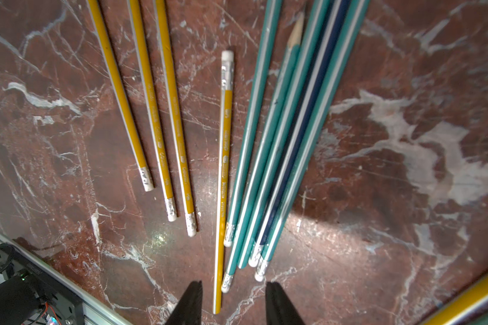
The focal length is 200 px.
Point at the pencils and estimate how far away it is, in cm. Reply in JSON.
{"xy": [224, 136], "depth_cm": 12.6}
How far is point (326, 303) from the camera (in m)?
0.136
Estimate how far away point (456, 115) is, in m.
0.087
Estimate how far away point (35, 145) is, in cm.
22.3
